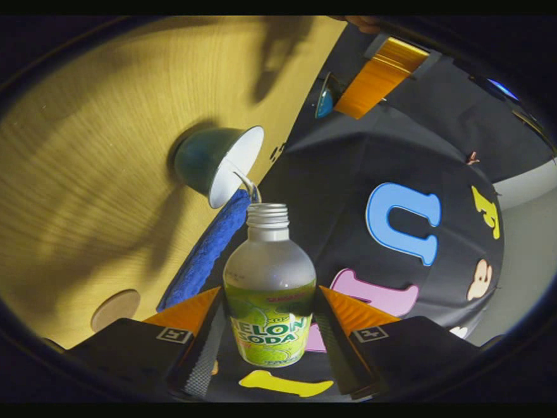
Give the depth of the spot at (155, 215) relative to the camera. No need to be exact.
The depth of the spot at (155, 215) is 6 inches.

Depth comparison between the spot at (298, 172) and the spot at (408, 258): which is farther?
Out of the spot at (298, 172) and the spot at (408, 258), the one further from the camera is the spot at (298, 172).

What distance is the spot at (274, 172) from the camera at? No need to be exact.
The depth of the spot at (274, 172) is 26 inches.

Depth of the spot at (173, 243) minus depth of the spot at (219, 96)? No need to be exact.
The camera's distance to the spot at (173, 243) is greater than its distance to the spot at (219, 96) by 3 inches.

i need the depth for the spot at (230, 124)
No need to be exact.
Measured from the camera, the spot at (230, 124) is 8 inches away.

